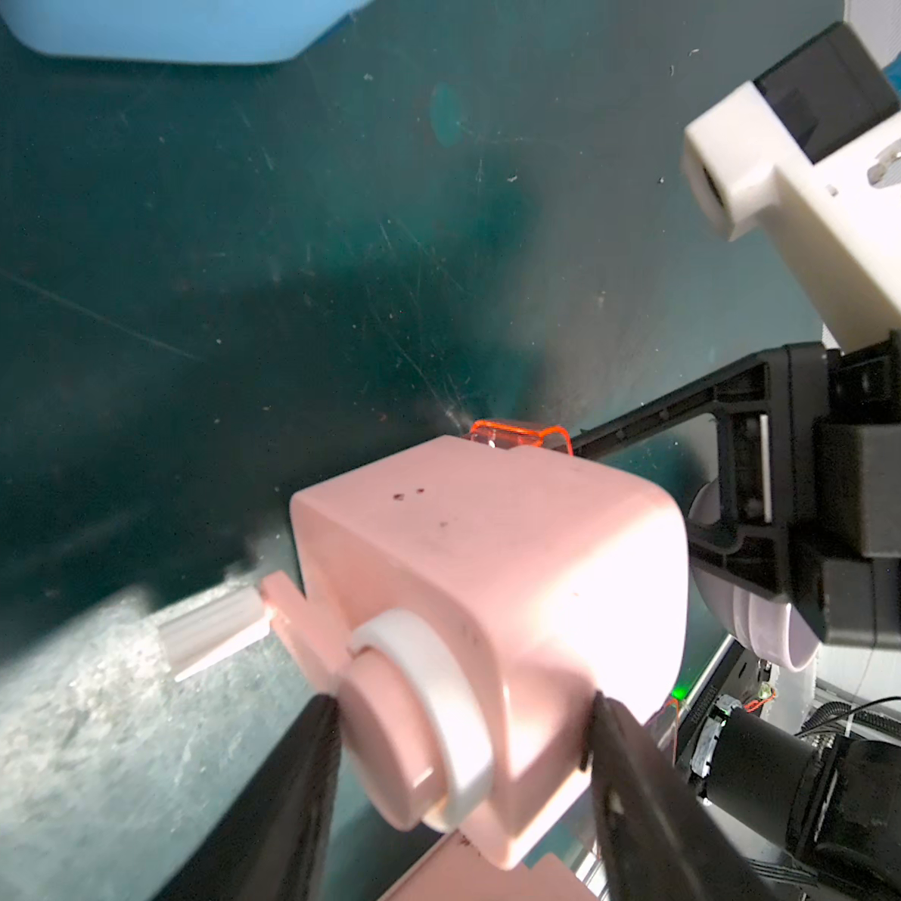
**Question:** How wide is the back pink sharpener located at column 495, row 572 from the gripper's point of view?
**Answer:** 83 millimeters

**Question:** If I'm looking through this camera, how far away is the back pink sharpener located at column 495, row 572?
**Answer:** 85 millimeters

